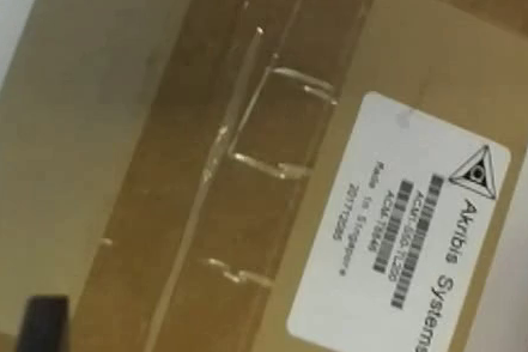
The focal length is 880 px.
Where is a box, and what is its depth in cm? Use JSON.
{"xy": [283, 62], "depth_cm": 26.6}
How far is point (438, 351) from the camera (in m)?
0.267
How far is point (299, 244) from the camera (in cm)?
26.5
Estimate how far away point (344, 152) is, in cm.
26.7
